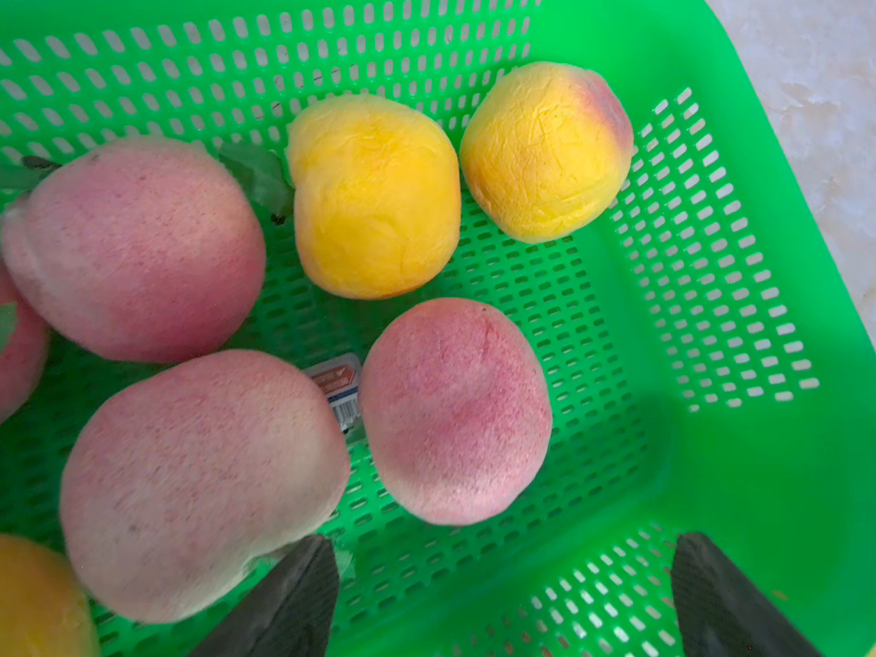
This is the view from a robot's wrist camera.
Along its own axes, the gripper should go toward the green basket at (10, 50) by 14 cm left and 9 cm up.
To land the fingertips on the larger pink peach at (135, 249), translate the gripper 11 cm left, 4 cm up and 7 cm forward.
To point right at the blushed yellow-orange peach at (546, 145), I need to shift 2 cm right and 6 cm up.
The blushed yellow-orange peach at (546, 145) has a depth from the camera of 18 cm.
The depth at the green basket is 13 cm.
